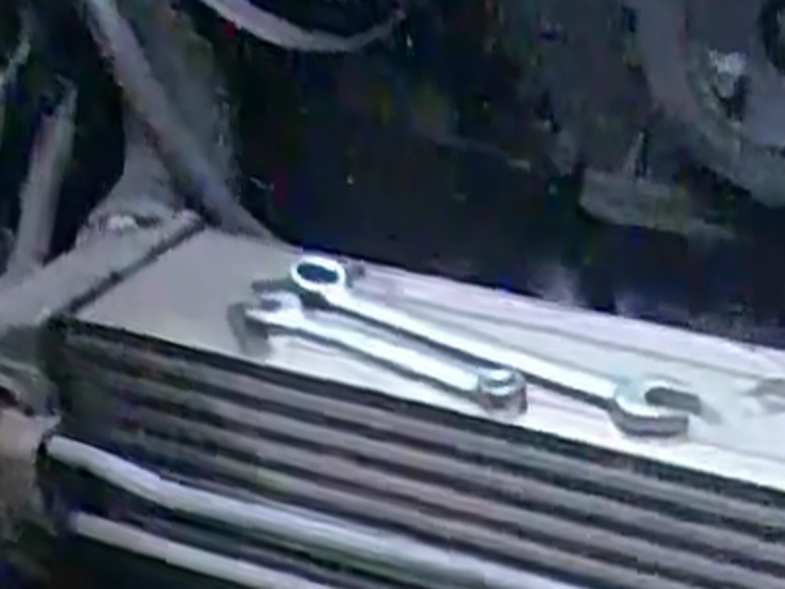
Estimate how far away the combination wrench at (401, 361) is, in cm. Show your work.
Edge pixels: (244, 304), (526, 402)
Real size parallel to the image plane ≈ 11.1 cm
Size in pixels = √((526 − 244)² + (402 − 304)²) = 299 px
Focal length ≈ 1470 px
Depth = focal length × real size / size in pixels = 1470 × 11.1 / 299 = 54.6 cm
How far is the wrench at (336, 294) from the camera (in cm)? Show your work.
Edge pixels: (289, 276), (688, 423)
Real size parallel to the image plane ≈ 16.0 cm
Size in pixels = √((688 − 289)² + (423 − 276)²) = 425 px
Depth = focal length × real size / size in pixels = 1470 × 16.0 / 425 = 55.3 cm
